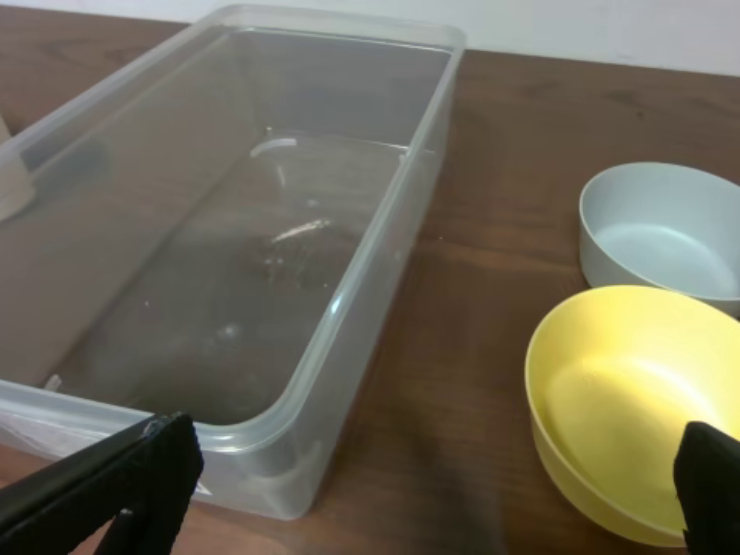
> how much left or right till im lined up with the yellow bowl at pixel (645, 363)
(in m)
Something like 0.113 metres to the right.
> What distance is the yellow bowl from the camera at? (in m)
Roughly 0.265 metres from the viewpoint.
